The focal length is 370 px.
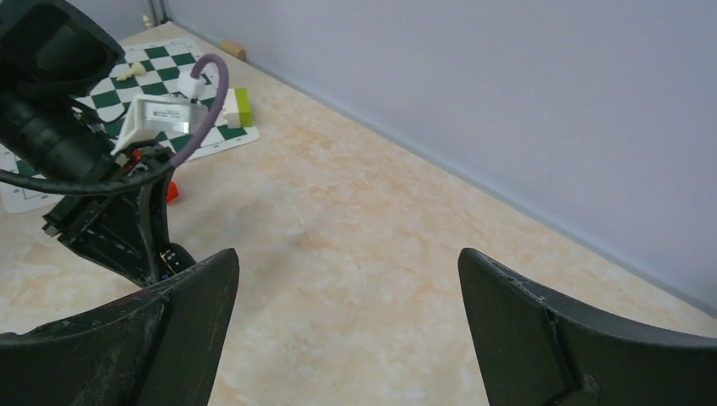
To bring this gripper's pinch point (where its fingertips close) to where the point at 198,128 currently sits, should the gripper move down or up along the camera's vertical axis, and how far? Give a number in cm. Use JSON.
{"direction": "up", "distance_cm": 8.6}

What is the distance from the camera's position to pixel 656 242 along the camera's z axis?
533 millimetres

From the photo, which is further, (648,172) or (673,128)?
(648,172)

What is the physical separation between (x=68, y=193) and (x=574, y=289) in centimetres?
58.9

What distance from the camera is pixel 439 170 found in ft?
2.022

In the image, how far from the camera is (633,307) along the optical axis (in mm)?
508

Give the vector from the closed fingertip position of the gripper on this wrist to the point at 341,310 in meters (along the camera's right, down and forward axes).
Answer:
(-0.017, 0.105, 0.288)

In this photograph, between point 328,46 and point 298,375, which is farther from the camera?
point 328,46

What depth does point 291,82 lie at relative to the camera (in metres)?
0.728

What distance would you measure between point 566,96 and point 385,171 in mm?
274

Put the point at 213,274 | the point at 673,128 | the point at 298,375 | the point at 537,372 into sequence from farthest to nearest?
the point at 673,128
the point at 298,375
the point at 213,274
the point at 537,372

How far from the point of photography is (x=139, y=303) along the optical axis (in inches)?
3.43

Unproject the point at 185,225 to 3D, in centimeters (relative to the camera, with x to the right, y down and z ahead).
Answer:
(-22.5, 2.6, 47.3)

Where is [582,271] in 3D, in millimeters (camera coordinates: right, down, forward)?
(331, 97, 536)

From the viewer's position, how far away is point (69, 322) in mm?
76

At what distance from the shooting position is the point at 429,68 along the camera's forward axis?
0.558 meters

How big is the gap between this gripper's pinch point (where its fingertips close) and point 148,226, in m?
0.239

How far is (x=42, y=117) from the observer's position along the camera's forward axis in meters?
0.285

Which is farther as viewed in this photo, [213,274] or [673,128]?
[673,128]

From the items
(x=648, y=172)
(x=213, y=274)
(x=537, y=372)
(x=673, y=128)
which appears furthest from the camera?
(x=648, y=172)

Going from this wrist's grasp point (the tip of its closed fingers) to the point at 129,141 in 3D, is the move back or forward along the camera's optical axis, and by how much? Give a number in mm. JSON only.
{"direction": "forward", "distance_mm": 142}

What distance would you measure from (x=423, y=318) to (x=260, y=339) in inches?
7.59

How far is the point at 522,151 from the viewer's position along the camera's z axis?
56.0 cm

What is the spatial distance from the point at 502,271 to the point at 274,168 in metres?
0.485

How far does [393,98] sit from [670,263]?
495mm

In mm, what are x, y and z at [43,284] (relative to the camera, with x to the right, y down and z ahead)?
(-348, 87, 398)

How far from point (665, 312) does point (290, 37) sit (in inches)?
29.02
